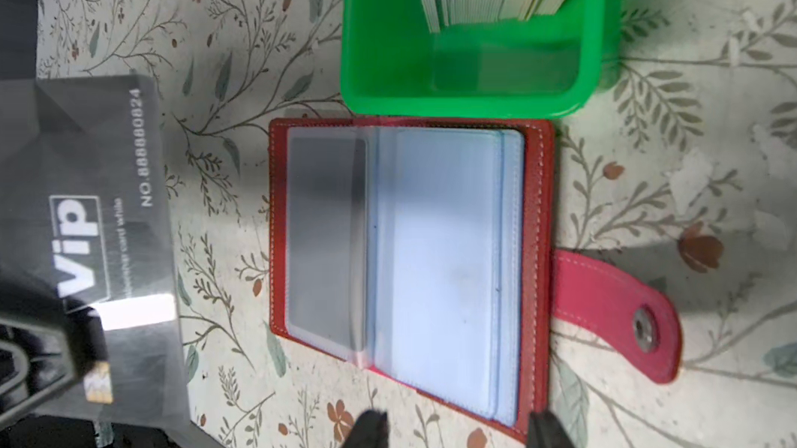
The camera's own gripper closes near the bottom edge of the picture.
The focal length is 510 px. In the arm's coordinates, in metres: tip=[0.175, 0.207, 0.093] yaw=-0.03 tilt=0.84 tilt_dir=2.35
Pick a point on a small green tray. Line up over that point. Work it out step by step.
Small green tray: at (515, 69)
Where the gripper would land: (603, 345)
Error right in the picture ≈ -0.035 m
Error up in the picture ≈ 0.084 m
Picture right, in the arm's axes = (cos(yaw), sin(yaw)) = (cos(-0.03), sin(-0.03)) = (1.000, -0.030)
Picture up, in the arm's axes = (-sin(yaw), cos(yaw)) = (0.030, 1.000)
Move = error right × picture right + error up × picture up = -0.035 × (1.000, -0.030) + 0.084 × (0.030, 1.000) = (-0.032, 0.085) m
New position = tip + move = (0.175, 0.207) + (-0.032, 0.085) = (0.143, 0.292) m
Distance to move = √((-0.032)² + 0.085²) = 0.091 m
Lined up before moving (within 0.02 m)? 0.091 ≥ 0.02, so no
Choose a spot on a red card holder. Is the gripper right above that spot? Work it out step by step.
Red card holder: at (540, 159)
Where the gripper would land: (603, 345)
Error right in the picture ≈ -0.022 m
Error up in the picture ≈ 0.053 m
Picture right, in the arm's axes = (cos(yaw), sin(yaw)) = (cos(-0.03), sin(-0.03)) = (1.000, -0.030)
Picture up, in the arm's axes = (-sin(yaw), cos(yaw)) = (0.030, 1.000)
Move = error right × picture right + error up × picture up = -0.022 × (1.000, -0.030) + 0.053 × (0.030, 1.000) = (-0.020, 0.054) m
New position = tip + move = (0.175, 0.207) + (-0.020, 0.054) = (0.155, 0.261) m
Distance to move = √((-0.020)² + 0.054²) = 0.058 m
Lined up (within 0.02 m)? 0.058 ≥ 0.02, so no
